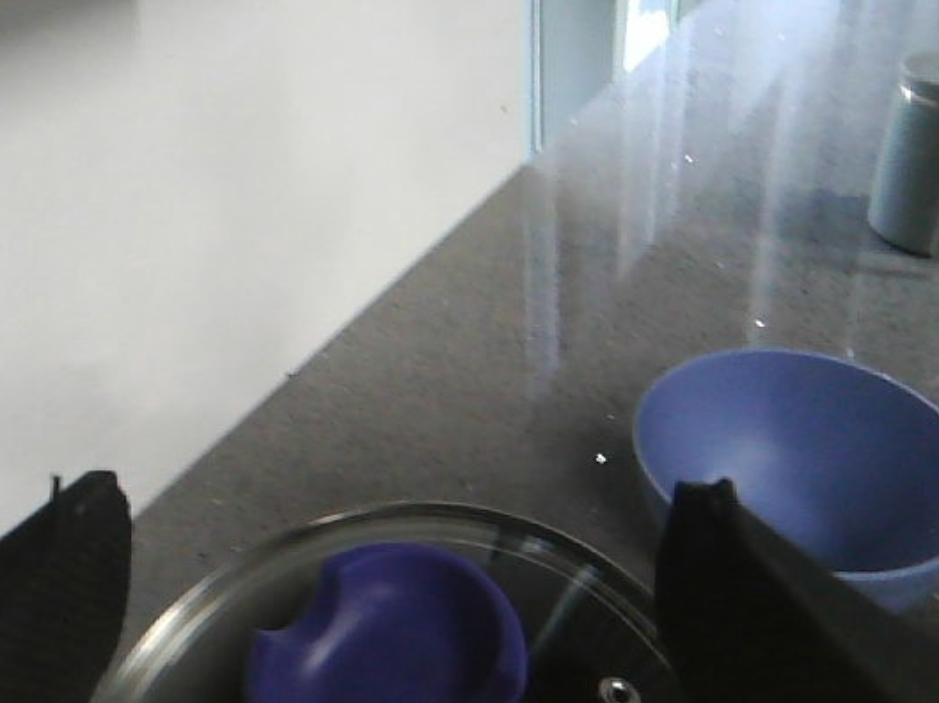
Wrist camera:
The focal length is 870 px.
To center on the lid at column 600, row 680, the arm must translate right.
In the camera picture, the jaws need to travel toward the bowl at column 407, row 652 by going down.
The gripper-frame vertical offset from the gripper line to the lid at column 600, row 680 comes out to 9.9 cm down.
To be level with the bowl at column 407, row 652, the gripper must still advance 6.3 cm.
Moving straight along its axis, the tool tip reaches the level of the lid at column 600, row 680 after 7.6 cm.
